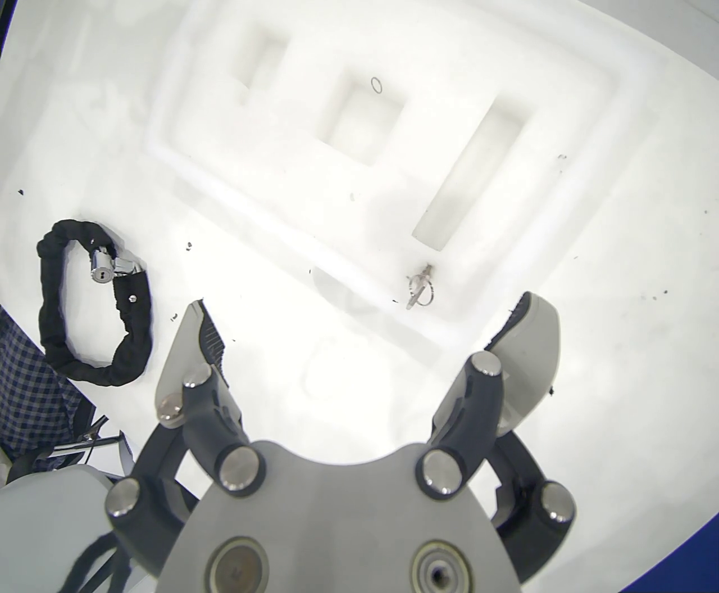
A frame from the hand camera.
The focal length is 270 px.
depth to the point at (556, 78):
147 mm.
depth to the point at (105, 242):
278 mm.
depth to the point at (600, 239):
175 mm.
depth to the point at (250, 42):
191 mm.
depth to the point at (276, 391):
268 mm.
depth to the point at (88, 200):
296 mm.
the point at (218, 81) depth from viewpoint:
200 mm.
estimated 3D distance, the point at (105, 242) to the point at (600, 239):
452 mm.
